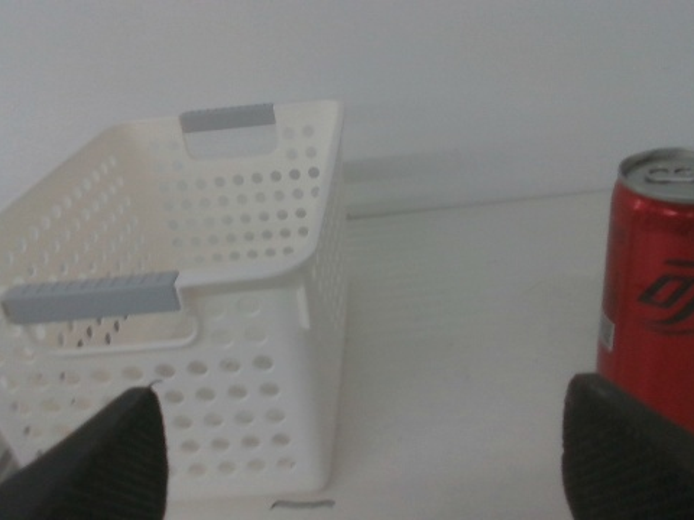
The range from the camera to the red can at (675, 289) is 268 millimeters.
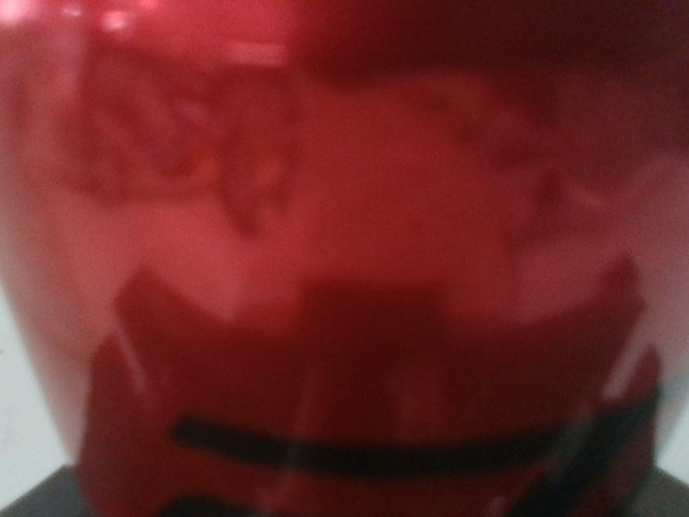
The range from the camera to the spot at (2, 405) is 193 millimeters.
